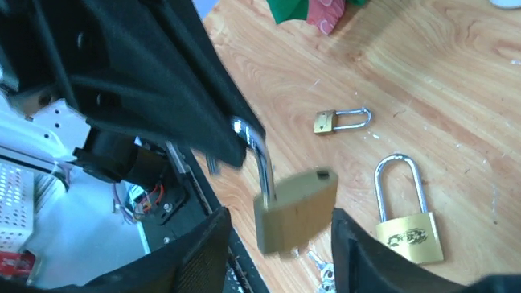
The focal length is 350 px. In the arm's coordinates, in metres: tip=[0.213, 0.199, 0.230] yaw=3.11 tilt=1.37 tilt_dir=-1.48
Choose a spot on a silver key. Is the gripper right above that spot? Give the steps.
Silver key: at (326, 290)
Going straight down, the gripper lands at: (414, 283)
Gap right in the image ≈ -0.091 m
Gap up in the image ≈ -0.001 m
Image right, in the arm's axes = (cos(yaw), sin(yaw)) = (cos(3.11), sin(3.11)) = (-1.000, 0.032)
Image up, in the arm's axes = (-sin(yaw), cos(yaw)) = (-0.032, -1.000)
Move = gap right × image right + gap up × image up = -0.091 × (-1.000, 0.032) + (-0.001) × (-0.032, -1.000) = (0.091, -0.002) m
New position = tip + move = (0.213, 0.199) + (0.091, -0.002) = (0.304, 0.197) m
Length of the move = √(0.091² + (-0.002)²) = 0.091 m
Lined up (within 0.02 m)? 0.091 ≥ 0.02, so no
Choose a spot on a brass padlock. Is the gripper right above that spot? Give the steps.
Brass padlock: at (295, 202)
Going straight down, the gripper lands at: (414, 283)
Gap right in the image ≈ -0.005 m
Gap up in the image ≈ 0.014 m
Image right, in the arm's axes = (cos(yaw), sin(yaw)) = (cos(3.11), sin(3.11)) = (-1.000, 0.032)
Image up, in the arm's axes = (-sin(yaw), cos(yaw)) = (-0.032, -1.000)
Move = gap right × image right + gap up × image up = -0.005 × (-1.000, 0.032) + 0.014 × (-0.032, -1.000) = (0.005, -0.014) m
New position = tip + move = (0.213, 0.199) + (0.005, -0.014) = (0.218, 0.185) m
Length of the move = √(0.005² + (-0.014)²) = 0.015 m
Lined up (within 0.02 m)? 0.015 < 0.02, so yes
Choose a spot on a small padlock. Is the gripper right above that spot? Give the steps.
Small padlock: at (326, 127)
Going straight down, the gripper lands at: (414, 283)
Gap right in the image ≈ -0.076 m
Gap up in the image ≈ 0.187 m
Image right, in the arm's axes = (cos(yaw), sin(yaw)) = (cos(3.11), sin(3.11)) = (-1.000, 0.032)
Image up, in the arm's axes = (-sin(yaw), cos(yaw)) = (-0.032, -1.000)
Move = gap right × image right + gap up × image up = -0.076 × (-1.000, 0.032) + 0.187 × (-0.032, -1.000) = (0.070, -0.189) m
New position = tip + move = (0.213, 0.199) + (0.070, -0.189) = (0.283, 0.010) m
Length of the move = √(0.070² + (-0.189)²) = 0.202 m
Lined up (within 0.02 m)? 0.202 ≥ 0.02, so no
